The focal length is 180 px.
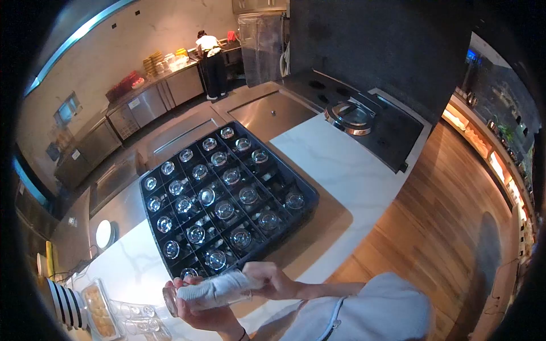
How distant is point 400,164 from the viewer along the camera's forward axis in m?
0.76

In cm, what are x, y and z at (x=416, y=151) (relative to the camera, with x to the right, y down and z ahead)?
(83.2, -11.6, 83.0)

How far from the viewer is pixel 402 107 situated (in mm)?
1101

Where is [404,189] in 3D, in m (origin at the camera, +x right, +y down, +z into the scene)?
(1.509, 0.232, 1.730)

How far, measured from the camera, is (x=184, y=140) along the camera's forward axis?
102.8cm

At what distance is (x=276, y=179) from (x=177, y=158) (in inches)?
15.53

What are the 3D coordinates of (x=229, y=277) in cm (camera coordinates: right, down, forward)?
(-7.9, 16.8, 22.9)

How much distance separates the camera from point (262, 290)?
9.89 inches

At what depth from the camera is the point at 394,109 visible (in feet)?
3.49

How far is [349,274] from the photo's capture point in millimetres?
1162

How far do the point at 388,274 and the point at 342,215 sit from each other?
298 millimetres

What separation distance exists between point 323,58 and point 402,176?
1486 millimetres

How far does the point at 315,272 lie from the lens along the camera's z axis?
466mm

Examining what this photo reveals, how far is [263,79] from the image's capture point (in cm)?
251.5

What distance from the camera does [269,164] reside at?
0.66 m

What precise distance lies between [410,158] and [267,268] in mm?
954
